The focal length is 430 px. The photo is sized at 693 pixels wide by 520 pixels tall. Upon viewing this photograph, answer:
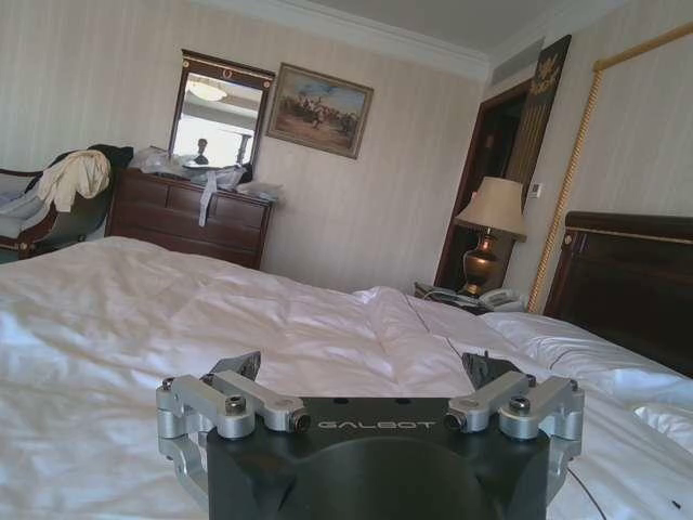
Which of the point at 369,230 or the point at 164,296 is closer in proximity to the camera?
the point at 164,296

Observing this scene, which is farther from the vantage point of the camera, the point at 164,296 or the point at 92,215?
the point at 92,215

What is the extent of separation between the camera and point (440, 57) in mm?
3678

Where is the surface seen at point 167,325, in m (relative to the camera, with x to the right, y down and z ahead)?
(-0.395, 0.142, 0.960)

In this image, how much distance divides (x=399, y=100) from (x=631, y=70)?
1983 millimetres

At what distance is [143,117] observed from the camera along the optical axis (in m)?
3.503

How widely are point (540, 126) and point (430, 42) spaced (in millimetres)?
1508

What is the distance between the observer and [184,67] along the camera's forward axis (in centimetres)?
341.4

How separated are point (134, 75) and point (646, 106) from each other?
3.539 metres

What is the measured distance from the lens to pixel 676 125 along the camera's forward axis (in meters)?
1.690

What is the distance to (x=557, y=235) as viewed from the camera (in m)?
2.298

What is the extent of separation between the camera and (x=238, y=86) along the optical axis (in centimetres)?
349.5

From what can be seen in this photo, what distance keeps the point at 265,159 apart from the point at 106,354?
309.3 centimetres

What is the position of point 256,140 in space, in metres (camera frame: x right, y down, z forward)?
(-0.722, -1.039, 3.581)

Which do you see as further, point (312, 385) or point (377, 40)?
point (377, 40)

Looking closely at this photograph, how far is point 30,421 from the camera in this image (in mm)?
548

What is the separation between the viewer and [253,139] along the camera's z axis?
3.580 metres

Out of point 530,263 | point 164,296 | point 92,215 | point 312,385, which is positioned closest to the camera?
point 312,385

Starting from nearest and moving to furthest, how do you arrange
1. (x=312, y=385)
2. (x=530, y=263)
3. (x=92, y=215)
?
(x=312, y=385)
(x=530, y=263)
(x=92, y=215)

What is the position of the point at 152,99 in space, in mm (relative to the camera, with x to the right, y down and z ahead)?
(-1568, -1359, 3488)

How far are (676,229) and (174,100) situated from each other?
11.469 feet

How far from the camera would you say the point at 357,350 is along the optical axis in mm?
1069

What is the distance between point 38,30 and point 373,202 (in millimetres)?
3016
